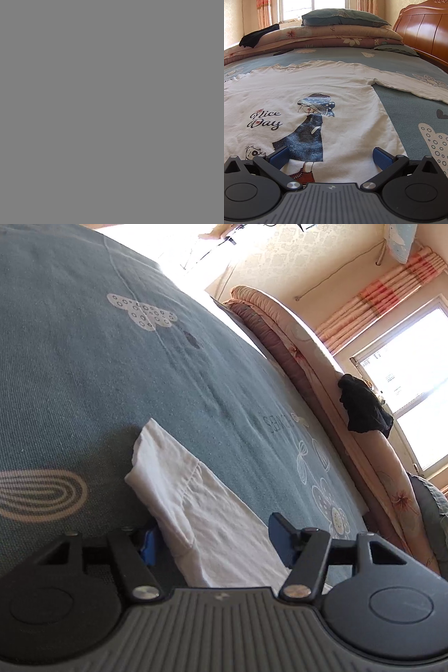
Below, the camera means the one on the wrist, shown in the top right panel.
Quick one: depth of the black garment at column 256, row 35? -> 77.8 cm
How far apart, point to point, are the blue-green bedsheet at column 413, row 112 and the pillow at column 341, row 17? -> 91.7 cm
does the camera sit more than 60 cm from the pillow at column 341, row 17
Return a boolean. -> true
depth of the spot at pixel column 246, row 30 -> 174.8 cm
From the viewpoint of this shot, is the spot at pixel column 256, row 154 under 31 cm away? Return a boolean. -> true
between the spot at pixel column 421, row 144 and the blue-green bedsheet at column 413, row 112 which is further from camera -> the blue-green bedsheet at column 413, row 112
depth of the white long-sleeved shirt at column 301, row 89 -> 28.5 cm
I'd like the distance from the camera to the spot at pixel column 278, row 153. -> 10.6 cm
